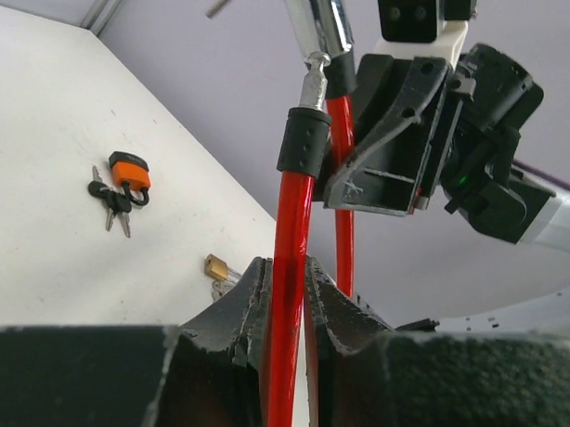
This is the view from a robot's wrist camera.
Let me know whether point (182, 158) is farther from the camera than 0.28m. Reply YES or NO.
YES
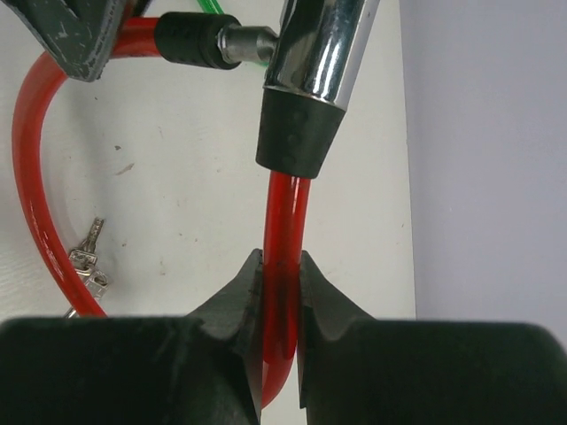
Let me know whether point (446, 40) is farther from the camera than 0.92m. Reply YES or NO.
NO
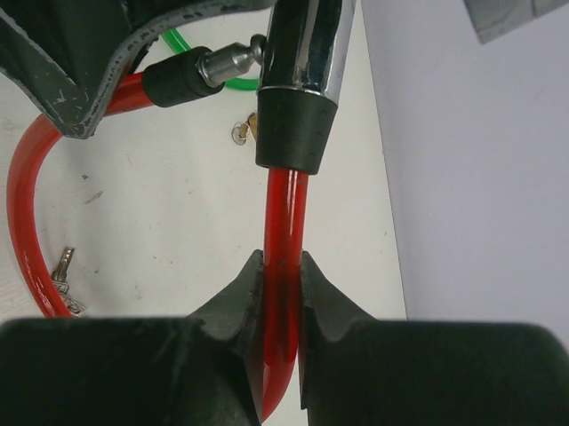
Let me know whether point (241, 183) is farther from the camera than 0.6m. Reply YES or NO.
NO
